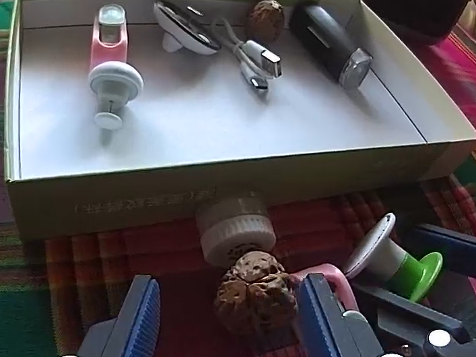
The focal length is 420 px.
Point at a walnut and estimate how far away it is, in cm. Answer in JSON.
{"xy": [255, 298], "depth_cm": 12.2}
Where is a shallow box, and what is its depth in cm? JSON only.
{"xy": [199, 137], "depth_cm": 19.5}
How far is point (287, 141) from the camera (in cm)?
20.9
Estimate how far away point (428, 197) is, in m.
0.215
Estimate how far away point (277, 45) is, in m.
0.265
